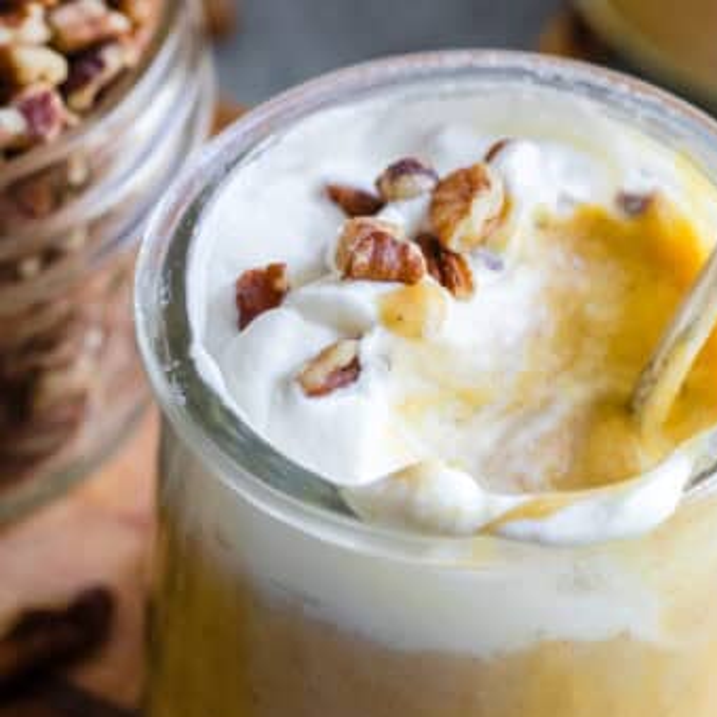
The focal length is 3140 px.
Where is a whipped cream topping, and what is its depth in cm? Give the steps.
Pixel: (481, 340)
Edges: (275, 142), (625, 534)
Size in the image = √((625 − 275)² + (534 − 142)²) = 526 px
Physical size ≈ 5.4 cm
Distance = focal length × physical size ÷ size in the image = 3140 × 5.4 ÷ 526 = 32.2 cm
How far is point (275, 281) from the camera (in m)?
0.329
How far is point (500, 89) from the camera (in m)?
0.353
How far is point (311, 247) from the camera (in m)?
0.337
